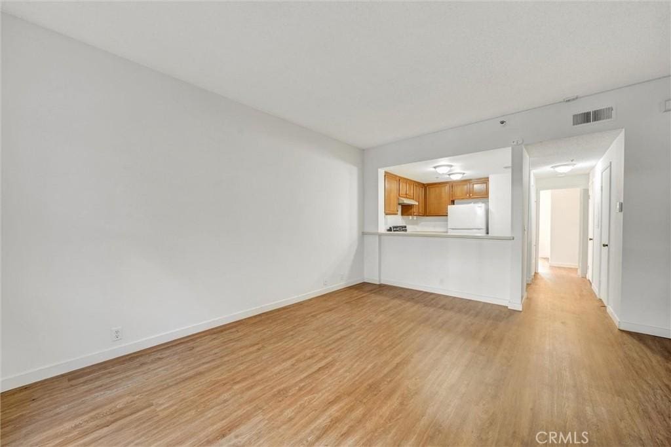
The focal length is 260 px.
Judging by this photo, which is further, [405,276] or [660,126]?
[405,276]

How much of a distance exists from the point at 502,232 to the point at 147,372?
6.33m

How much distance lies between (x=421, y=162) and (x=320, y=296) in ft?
10.3

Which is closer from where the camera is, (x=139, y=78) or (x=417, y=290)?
(x=139, y=78)

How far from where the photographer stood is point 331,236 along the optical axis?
477 centimetres

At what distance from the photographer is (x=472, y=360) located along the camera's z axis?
2355mm

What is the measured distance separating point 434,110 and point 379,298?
3.03m

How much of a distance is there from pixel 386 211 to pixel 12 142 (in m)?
5.36

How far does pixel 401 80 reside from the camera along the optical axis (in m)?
2.83

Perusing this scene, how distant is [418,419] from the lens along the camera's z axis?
1.66 m

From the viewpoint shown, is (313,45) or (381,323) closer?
(313,45)

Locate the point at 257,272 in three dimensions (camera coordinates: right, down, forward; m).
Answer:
(-1.09, 0.69, 3.58)

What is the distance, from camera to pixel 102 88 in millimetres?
2375

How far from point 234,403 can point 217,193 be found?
7.38ft

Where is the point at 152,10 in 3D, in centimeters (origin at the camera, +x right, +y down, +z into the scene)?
(-138, -161, 193)

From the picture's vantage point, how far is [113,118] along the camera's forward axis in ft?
7.93

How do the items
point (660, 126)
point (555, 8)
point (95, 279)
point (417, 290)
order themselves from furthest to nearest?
point (417, 290), point (660, 126), point (95, 279), point (555, 8)

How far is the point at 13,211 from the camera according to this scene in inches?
77.1

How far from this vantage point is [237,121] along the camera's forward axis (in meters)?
3.36

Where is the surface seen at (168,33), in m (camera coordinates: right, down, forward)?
(-1.41, -1.61, 2.16)

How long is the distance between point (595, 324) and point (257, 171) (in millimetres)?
4760

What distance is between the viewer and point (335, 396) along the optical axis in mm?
1879

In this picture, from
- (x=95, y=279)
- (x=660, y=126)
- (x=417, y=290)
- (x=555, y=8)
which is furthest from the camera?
(x=417, y=290)
